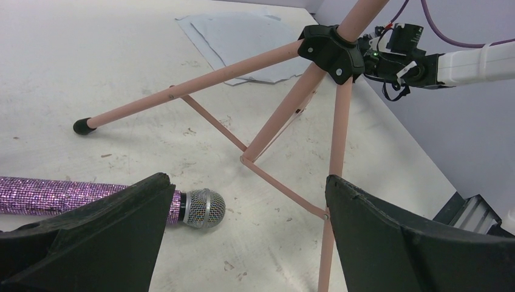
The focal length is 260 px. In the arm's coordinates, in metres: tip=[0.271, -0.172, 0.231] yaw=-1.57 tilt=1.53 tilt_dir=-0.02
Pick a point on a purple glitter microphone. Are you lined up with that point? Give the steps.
Purple glitter microphone: at (31, 196)
Going straight down, the gripper lands at: (173, 264)
Error right in the picture ≈ -0.155 m
Error up in the picture ≈ 0.040 m
Picture right, in the arm's axes = (cos(yaw), sin(yaw)) = (cos(-1.57), sin(-1.57)) = (0.001, -1.000)
Picture up, in the arm's axes = (-sin(yaw), cos(yaw)) = (1.000, 0.001)
Move = error right × picture right + error up × picture up = -0.155 × (0.001, -1.000) + 0.040 × (1.000, 0.001) = (0.040, 0.155) m
Goal = tip + move = (0.271, -0.172) + (0.040, 0.155) = (0.311, -0.017) m
Distance to move = √(0.040² + 0.155²) = 0.160 m
Lined up (within 0.02 m)? 0.160 ≥ 0.02, so no
